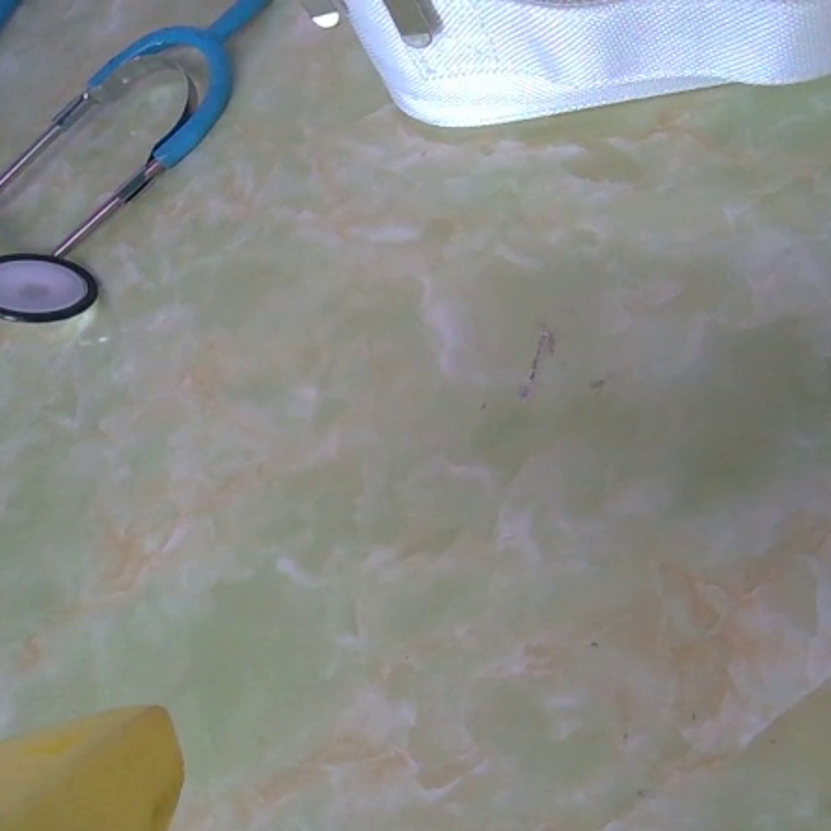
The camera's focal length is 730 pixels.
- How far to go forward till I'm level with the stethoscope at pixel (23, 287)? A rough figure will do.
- about 0.23 meters
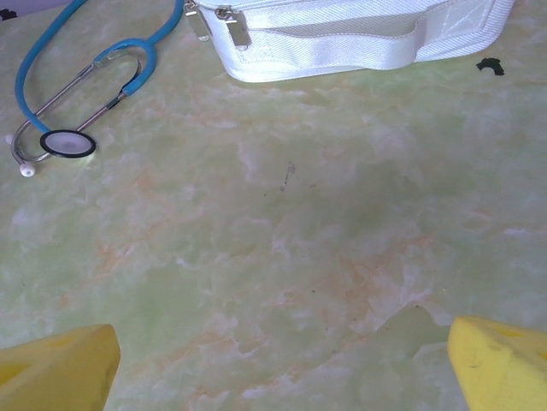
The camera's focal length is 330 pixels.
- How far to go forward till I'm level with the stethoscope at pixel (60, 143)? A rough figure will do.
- about 0.24 meters
